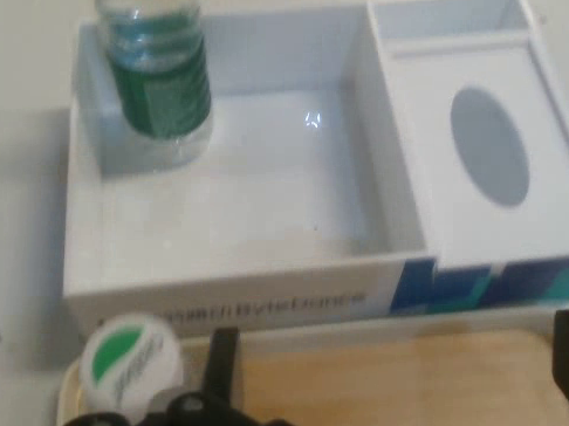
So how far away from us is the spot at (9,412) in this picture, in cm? approx. 40.6 centimeters
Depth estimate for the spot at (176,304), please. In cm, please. approx. 40.4 centimeters
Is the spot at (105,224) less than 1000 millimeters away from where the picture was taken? yep
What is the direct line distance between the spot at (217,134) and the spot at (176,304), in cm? approx. 15.8 centimeters
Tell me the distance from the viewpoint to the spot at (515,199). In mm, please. approx. 409 millimeters
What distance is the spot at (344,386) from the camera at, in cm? approx. 41.7 centimeters
